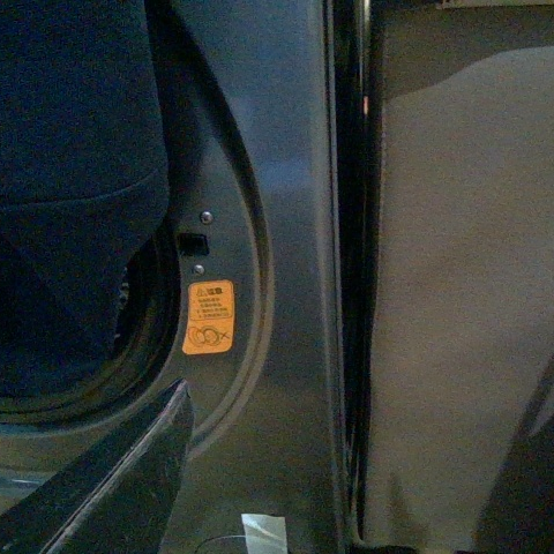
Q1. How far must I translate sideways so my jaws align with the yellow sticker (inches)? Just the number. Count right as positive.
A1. -3.7

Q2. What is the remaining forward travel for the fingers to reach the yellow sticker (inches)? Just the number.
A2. 7.4

